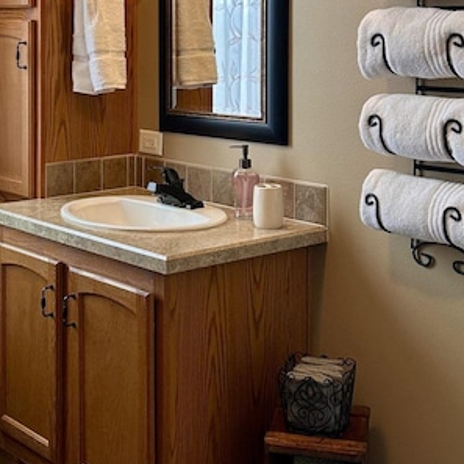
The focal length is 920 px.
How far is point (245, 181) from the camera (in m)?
2.79
